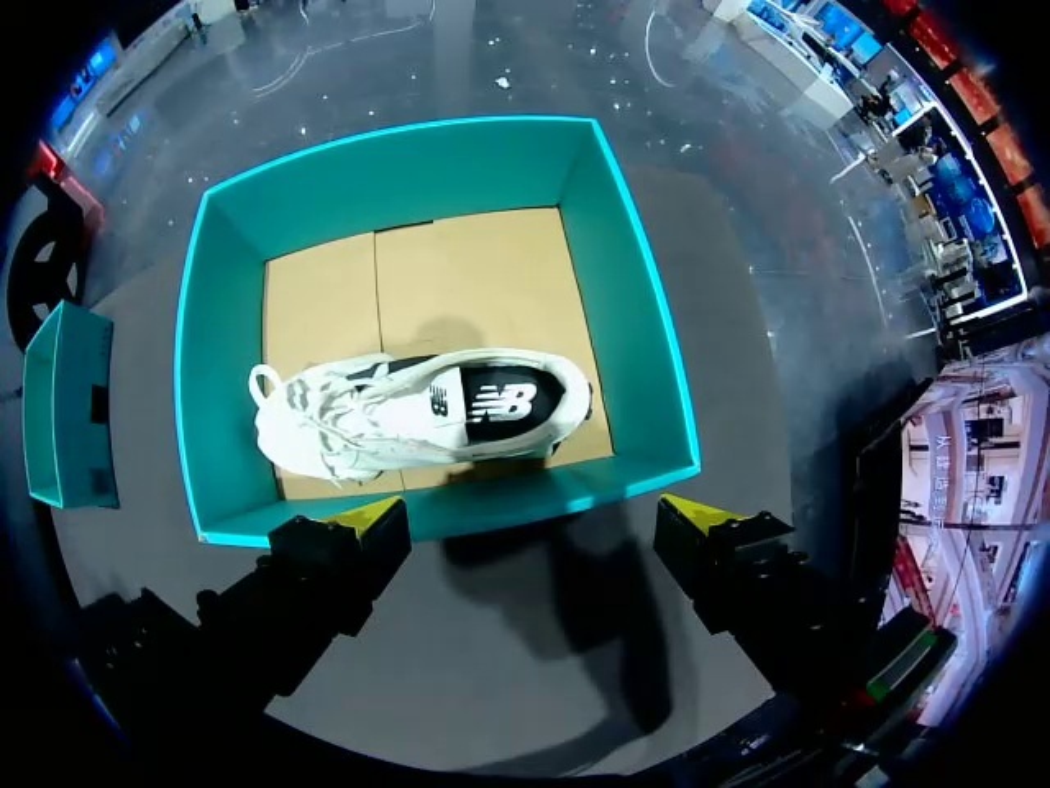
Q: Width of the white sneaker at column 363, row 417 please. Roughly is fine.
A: 0.07m.
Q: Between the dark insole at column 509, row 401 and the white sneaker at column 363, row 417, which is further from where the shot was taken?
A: The dark insole.
